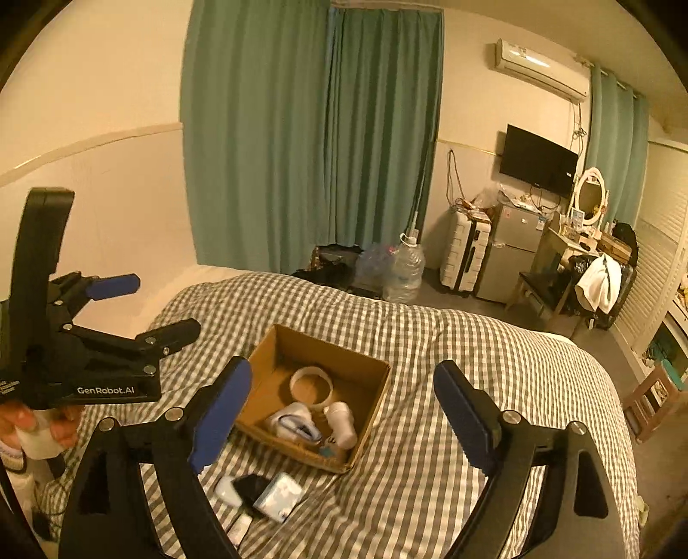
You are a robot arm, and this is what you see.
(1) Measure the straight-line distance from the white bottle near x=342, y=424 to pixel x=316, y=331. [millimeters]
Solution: 224 millimetres
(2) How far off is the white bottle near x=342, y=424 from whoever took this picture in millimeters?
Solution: 383 millimetres
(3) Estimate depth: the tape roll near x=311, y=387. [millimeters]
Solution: 491 millimetres
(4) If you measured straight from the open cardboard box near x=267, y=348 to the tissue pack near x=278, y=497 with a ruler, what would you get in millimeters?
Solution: 264 millimetres
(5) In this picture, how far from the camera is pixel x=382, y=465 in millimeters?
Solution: 334 millimetres
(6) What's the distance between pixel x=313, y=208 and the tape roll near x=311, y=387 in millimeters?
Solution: 1954 millimetres
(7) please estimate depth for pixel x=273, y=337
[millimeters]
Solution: 477 millimetres
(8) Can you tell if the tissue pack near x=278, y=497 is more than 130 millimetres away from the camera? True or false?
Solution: true
